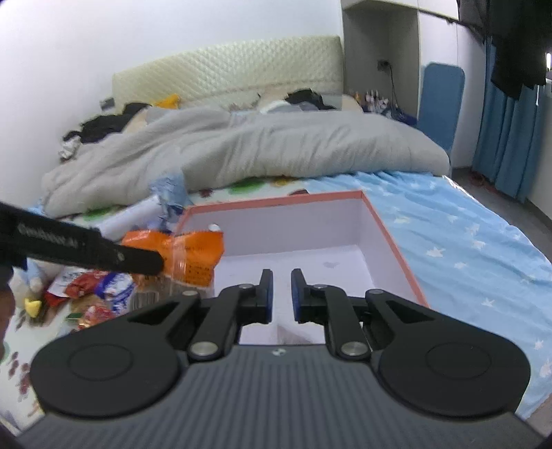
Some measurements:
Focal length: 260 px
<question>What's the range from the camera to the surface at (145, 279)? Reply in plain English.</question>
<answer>From where the picture was taken, the surface at (145, 279) is about 0.168 m away.</answer>
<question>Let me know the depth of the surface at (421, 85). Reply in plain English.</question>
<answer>In camera coordinates, the surface at (421, 85) has a depth of 1.365 m.</answer>
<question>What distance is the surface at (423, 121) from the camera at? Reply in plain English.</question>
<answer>As far as I can tell, the surface at (423, 121) is 1.447 m from the camera.</answer>
